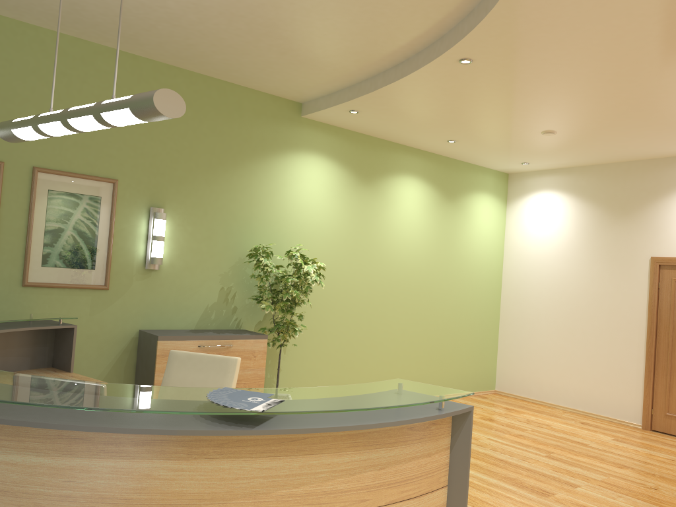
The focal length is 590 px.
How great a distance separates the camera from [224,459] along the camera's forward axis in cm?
201

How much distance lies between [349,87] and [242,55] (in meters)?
1.16

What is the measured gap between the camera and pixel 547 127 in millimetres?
6252

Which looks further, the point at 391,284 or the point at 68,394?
the point at 391,284

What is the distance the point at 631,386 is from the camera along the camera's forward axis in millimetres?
7317

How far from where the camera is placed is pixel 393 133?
7019mm

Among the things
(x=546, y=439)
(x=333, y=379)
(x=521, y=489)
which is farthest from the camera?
(x=333, y=379)

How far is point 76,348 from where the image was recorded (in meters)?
5.11

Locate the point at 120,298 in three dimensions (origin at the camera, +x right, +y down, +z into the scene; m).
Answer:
(-1.98, 0.41, 5.34)

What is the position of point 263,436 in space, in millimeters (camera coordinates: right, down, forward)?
(-263, 640, 2053)

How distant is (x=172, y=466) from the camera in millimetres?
1971

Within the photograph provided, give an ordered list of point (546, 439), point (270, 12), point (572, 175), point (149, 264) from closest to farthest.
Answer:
point (270, 12) < point (149, 264) < point (546, 439) < point (572, 175)

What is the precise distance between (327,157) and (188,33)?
2.39m

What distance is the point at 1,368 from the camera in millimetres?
4324

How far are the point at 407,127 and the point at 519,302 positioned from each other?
347 cm

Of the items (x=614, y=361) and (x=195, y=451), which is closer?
(x=195, y=451)

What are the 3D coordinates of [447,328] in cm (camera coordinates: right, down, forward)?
(153, 105, 817)

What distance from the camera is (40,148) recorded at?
4.90 metres

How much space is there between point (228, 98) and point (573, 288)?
5.22 metres

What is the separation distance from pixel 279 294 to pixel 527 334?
4152 mm

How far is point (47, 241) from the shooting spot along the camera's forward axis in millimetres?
4946

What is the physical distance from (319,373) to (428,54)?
3.76 meters

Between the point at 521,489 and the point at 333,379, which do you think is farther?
the point at 333,379
